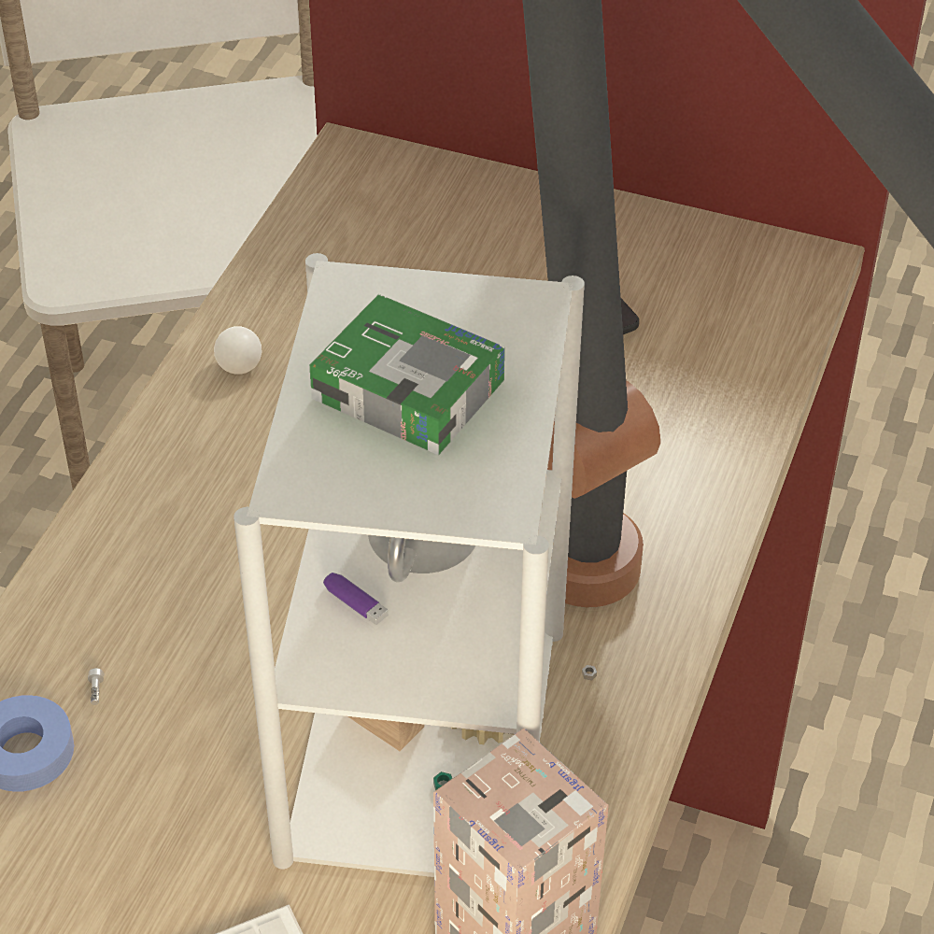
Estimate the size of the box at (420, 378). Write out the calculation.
Real span ≈ 9.4 cm
Endpoints: (334, 340), (481, 405)
Apparent span = √((481 - 334)² + (405 - 340)²) = 161 px
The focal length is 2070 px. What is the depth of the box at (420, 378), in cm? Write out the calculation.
Distance = focal length × real span / apparent span = 2070 × 9.4 / 161 = 120.9 cm
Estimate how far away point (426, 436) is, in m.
1.184
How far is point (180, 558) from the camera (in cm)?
159.4
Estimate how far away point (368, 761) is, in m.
1.456
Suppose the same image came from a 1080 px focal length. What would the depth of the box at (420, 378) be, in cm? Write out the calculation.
Distance = focal length × real span / apparent span = 1080 × 9.4 / 161 = 63.1 cm
